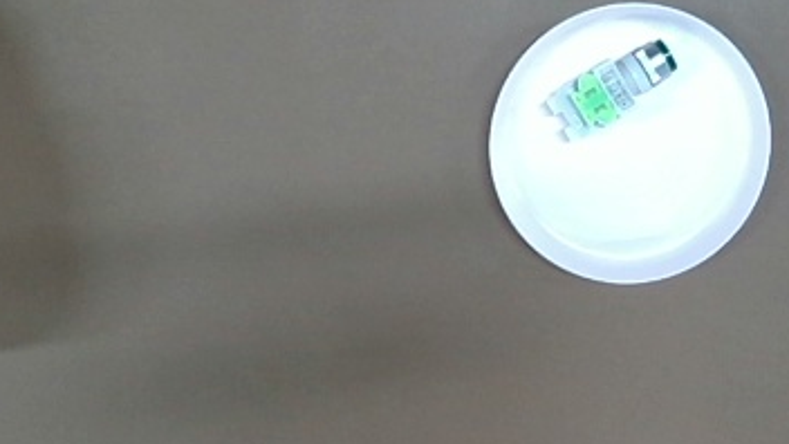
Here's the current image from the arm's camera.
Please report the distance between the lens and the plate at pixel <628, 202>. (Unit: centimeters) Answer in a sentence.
The estimated depth of the plate at pixel <628, 202> from the camera is 59.4 cm.

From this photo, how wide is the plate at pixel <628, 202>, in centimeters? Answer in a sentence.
The width across the plate at pixel <628, 202> works out to 18.5 cm.

